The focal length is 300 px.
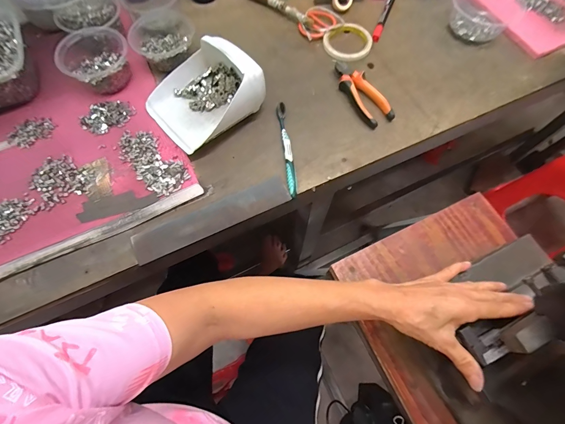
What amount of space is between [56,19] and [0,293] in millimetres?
464

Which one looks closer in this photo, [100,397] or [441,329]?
[100,397]

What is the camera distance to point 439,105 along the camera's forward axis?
1.820 feet

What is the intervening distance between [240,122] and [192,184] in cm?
13.6

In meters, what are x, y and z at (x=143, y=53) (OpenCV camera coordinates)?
(-0.248, -0.281, 0.539)

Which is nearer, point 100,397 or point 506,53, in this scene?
point 100,397

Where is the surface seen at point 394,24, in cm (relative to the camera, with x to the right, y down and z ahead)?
(23.2, -38.7, 62.7)

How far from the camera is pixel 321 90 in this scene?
56.6 cm

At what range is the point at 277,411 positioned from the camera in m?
0.51

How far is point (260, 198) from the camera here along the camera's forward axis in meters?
0.48

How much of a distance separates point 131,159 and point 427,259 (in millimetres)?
506

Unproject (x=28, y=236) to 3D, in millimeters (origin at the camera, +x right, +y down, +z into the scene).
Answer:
(-377, 36, 450)

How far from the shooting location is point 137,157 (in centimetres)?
49.4

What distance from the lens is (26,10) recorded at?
0.55 meters

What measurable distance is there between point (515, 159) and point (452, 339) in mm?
1239

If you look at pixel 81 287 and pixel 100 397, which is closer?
pixel 100 397

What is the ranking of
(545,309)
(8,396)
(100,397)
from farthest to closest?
1. (545,309)
2. (100,397)
3. (8,396)

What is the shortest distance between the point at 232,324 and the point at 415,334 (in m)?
0.21

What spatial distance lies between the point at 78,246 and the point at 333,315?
381 mm

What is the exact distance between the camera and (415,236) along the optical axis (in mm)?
505

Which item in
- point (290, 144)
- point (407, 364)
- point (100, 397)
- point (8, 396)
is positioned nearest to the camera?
point (8, 396)

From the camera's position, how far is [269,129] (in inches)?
20.67

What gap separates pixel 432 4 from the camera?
26.22 inches
